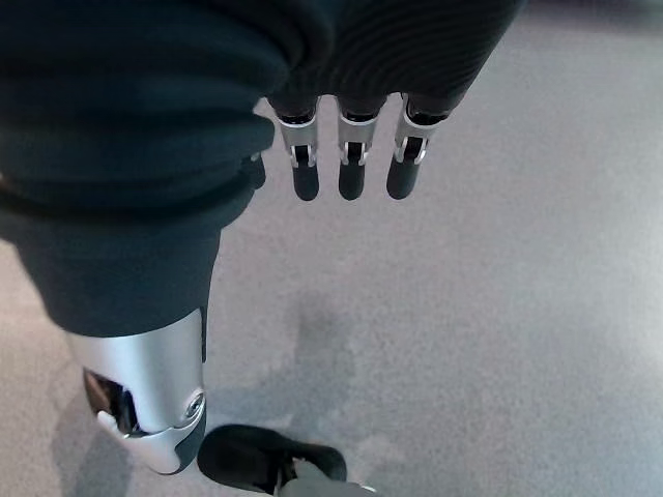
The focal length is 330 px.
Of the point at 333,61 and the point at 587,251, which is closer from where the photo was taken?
the point at 333,61

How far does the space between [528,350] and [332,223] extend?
36.0 centimetres

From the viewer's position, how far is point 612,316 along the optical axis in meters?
0.516

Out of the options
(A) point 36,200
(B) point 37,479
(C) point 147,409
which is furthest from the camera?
(B) point 37,479

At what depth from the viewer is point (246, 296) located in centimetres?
50.6

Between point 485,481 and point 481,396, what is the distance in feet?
0.352

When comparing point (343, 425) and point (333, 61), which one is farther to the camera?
point (343, 425)

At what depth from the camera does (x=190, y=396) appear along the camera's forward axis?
4.88 inches

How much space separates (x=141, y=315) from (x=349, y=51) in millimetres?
84

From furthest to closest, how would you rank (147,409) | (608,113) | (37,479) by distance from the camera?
(608,113), (37,479), (147,409)

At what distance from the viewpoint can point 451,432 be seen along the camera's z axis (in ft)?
1.484

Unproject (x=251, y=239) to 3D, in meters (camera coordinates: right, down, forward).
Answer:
(-0.108, -0.040, 0.539)

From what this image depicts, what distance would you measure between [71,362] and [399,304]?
1.601 ft

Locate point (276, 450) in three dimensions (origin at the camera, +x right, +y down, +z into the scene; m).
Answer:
(-0.050, 0.231, 0.403)

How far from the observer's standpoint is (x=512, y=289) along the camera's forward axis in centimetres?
52.5

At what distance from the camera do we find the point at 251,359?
18.71 inches

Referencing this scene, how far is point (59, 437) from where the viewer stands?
438mm

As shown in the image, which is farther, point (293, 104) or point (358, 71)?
point (293, 104)

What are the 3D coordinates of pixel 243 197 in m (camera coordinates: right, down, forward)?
(-0.018, -0.017, 0.082)

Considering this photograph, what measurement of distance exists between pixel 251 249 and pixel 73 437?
1.161ft

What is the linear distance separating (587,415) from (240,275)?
21.58 inches

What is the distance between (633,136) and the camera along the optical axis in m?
0.641

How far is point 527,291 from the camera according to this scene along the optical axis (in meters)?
0.524
